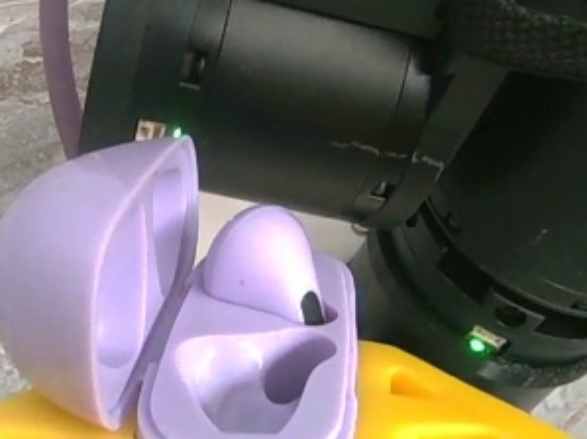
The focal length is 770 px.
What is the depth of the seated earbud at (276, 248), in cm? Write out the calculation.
Physical size ≈ 1.2 cm
Edges: (258, 309), (288, 211)
Size in pixels = √((288 − 258)² + (309 − 211)²) = 102 px
Depth = focal length × physical size / size in pixels = 770 × 1.2 / 102 = 9.1 cm
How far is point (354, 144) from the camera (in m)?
0.12
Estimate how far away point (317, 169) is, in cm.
13.0
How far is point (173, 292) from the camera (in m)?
0.09
